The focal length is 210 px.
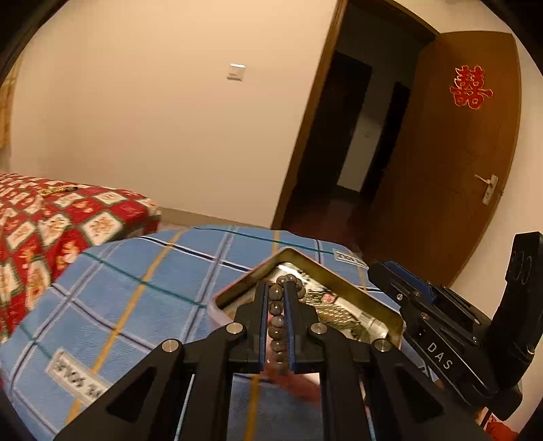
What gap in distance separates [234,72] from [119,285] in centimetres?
118.2

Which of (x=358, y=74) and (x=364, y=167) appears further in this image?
(x=364, y=167)

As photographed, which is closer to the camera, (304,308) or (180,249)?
(304,308)

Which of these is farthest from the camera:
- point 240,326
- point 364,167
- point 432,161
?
point 364,167

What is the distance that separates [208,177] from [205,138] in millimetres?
251

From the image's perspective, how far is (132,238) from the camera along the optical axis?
0.265 meters

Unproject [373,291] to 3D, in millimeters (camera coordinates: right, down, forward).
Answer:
(164, 95, 309)

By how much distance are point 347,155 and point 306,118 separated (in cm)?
190.3

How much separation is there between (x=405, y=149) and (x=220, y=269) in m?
1.527

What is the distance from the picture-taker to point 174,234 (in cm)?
30.5

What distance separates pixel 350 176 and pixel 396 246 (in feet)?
6.386

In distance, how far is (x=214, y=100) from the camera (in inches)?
38.24

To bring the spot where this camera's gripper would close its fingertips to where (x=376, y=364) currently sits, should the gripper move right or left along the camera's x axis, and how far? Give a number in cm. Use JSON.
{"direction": "right", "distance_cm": 3.4}

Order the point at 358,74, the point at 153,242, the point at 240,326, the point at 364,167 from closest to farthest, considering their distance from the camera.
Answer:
1. the point at 240,326
2. the point at 153,242
3. the point at 358,74
4. the point at 364,167

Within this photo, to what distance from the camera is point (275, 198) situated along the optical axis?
1.338 metres

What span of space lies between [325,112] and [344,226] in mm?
1527

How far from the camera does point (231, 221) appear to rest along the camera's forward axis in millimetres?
1407

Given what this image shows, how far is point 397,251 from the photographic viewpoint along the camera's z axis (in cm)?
119.8

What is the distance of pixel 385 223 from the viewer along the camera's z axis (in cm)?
139.1

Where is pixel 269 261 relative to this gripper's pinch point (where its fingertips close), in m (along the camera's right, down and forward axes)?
(-0.005, 0.000, 0.133)

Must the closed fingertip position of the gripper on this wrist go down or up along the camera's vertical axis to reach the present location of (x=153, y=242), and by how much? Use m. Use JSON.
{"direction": "up", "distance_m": 0.023}

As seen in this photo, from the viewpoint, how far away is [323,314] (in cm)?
22.9

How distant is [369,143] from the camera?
2.595 metres

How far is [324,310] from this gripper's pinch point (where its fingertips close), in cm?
13.3

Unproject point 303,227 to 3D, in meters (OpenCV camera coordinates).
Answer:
(0.262, -0.058, 1.856)

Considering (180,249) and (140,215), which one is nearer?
(180,249)

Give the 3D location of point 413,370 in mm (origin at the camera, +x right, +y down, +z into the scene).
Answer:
(46, 45, 46)
